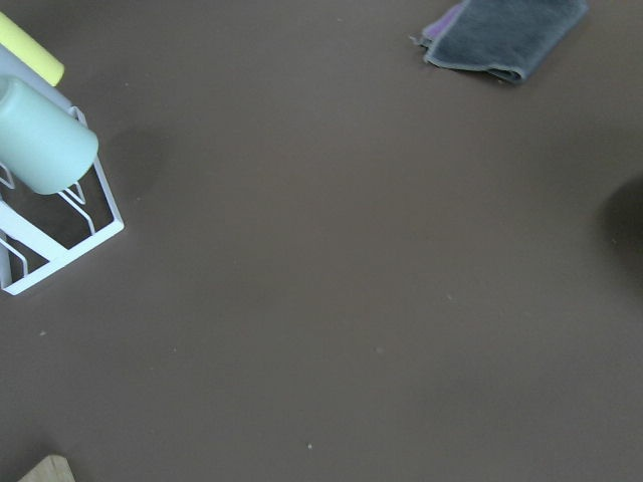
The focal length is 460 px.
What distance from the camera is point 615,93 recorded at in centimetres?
40.3

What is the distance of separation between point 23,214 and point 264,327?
34.5 centimetres

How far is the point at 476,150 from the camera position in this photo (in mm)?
411

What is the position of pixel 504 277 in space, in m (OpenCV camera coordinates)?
(0.136, 0.029, 0.348)

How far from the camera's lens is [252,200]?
0.449 m

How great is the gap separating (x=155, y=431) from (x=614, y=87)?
0.480 meters

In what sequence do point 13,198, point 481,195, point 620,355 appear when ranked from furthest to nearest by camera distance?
point 13,198
point 481,195
point 620,355

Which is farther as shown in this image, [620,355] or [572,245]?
[572,245]

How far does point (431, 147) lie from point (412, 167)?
0.028 meters

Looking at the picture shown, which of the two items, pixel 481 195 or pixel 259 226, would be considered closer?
pixel 481 195

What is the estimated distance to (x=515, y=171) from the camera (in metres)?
0.391

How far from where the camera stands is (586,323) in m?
0.317

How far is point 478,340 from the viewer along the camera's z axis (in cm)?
33.0

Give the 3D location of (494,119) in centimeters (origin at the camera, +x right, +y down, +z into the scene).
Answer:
(15.7, -10.9, 42.3)

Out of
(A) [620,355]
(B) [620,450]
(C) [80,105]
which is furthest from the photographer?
(C) [80,105]

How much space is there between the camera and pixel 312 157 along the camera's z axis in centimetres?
45.7

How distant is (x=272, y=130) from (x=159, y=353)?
25.0 centimetres

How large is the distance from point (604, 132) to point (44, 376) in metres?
0.526

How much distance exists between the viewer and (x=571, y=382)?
11.88 inches

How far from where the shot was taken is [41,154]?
38.6 centimetres

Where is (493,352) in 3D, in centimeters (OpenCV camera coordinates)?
(11.9, 7.9, 32.3)

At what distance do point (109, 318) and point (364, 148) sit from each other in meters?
0.285

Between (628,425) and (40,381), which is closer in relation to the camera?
(628,425)
